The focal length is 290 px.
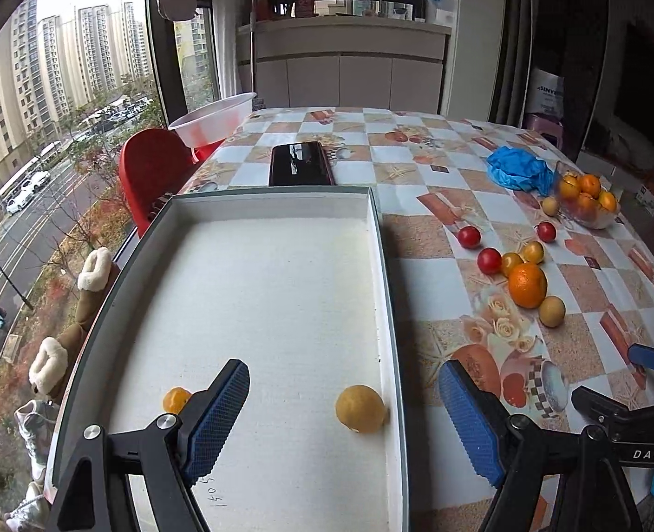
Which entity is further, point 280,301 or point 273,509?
point 280,301

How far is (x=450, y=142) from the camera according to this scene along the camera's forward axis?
456 millimetres

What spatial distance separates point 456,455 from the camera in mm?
130

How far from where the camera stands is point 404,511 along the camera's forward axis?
0.289ft

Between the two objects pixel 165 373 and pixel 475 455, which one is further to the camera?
pixel 165 373

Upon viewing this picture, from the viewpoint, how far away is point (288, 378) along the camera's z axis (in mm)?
169

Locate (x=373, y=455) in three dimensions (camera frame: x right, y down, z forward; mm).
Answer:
(25, 105, 133)

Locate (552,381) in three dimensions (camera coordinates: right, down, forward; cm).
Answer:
(16.9, 8.4, 15.2)

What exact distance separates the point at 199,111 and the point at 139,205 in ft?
2.04

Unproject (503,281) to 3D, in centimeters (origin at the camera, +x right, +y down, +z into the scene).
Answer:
(15.9, 1.1, 22.4)

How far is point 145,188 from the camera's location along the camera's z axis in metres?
0.75

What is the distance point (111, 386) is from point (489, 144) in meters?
0.67

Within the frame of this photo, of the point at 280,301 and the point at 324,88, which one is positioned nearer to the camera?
the point at 280,301

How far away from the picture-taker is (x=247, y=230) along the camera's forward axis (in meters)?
0.28

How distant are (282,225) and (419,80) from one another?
1546mm

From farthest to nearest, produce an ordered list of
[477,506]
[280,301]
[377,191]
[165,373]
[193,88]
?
[193,88], [377,191], [280,301], [165,373], [477,506]

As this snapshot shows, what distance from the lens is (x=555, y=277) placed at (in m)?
0.22

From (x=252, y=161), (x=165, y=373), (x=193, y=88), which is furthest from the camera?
(x=193, y=88)

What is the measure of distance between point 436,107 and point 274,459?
178.3 centimetres

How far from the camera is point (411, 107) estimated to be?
1439 mm

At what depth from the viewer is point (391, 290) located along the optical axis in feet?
0.72

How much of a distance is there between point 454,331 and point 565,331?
11.4 cm

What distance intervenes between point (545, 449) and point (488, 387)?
0.13 m
